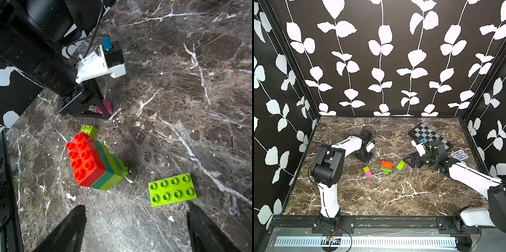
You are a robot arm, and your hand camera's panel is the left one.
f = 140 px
Can you confirm the jaws are lined up with the flat lime-green studded plastic brick at x=172, y=189 to within 4cm?
=> No.
Still short of the red toy brick at x=96, y=166 after the jaws advance 4cm straight ahead?
=> Yes.
what's the forward distance to the small pink plastic brick at x=107, y=104 from the fingertips along the gripper's axis
[centimetres] Digits only.
=> 25.8
Does the direction the gripper faces take it within 4.4cm of the small pink plastic brick at x=107, y=104?
=> No.
If we only count the gripper's forward direction, how far is the flat lime-green studded plastic brick at x=172, y=189 from the fingertips? [centimetres] Digits only.
=> 8.2
How far sideways must you move the gripper to be aligned with the red toy brick at x=96, y=166? [centimetres] Digits only. Count right as positive.
=> -4.7
